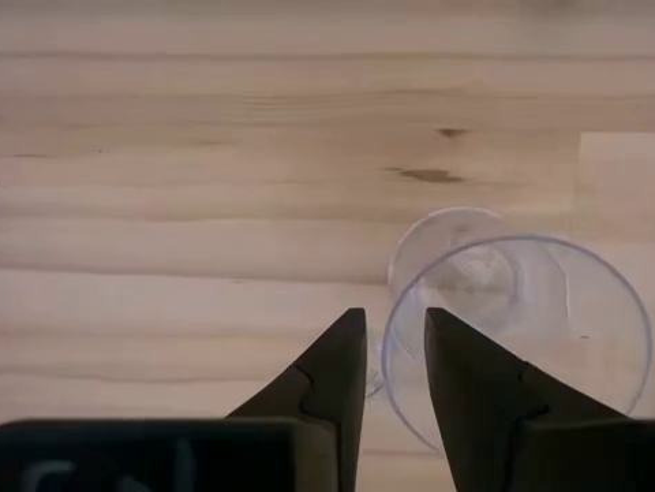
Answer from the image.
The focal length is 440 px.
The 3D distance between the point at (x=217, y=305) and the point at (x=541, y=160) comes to 0.16 m.
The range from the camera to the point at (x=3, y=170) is 0.22 m.
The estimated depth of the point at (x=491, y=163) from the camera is 0.19 m.
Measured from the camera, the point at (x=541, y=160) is 0.19 m away.
